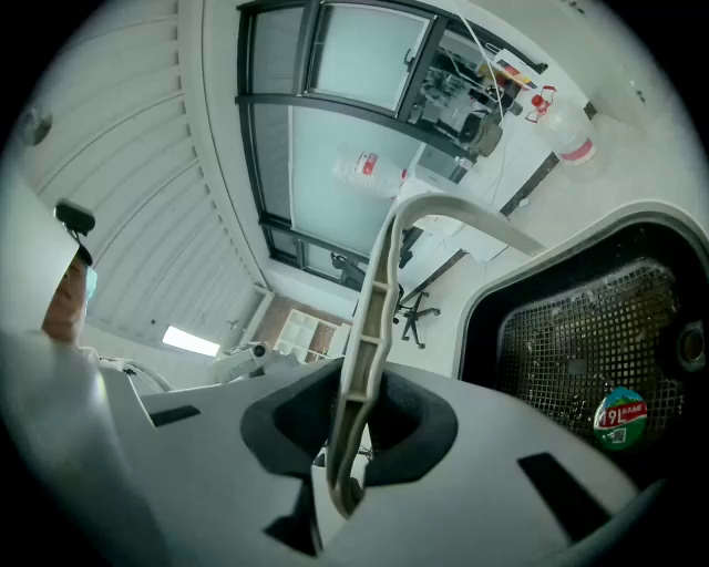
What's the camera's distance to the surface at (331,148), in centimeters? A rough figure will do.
139
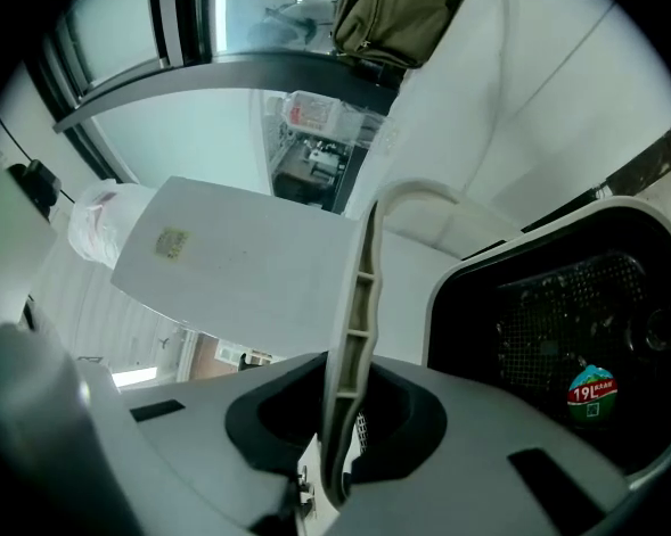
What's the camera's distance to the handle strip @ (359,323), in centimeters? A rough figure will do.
9
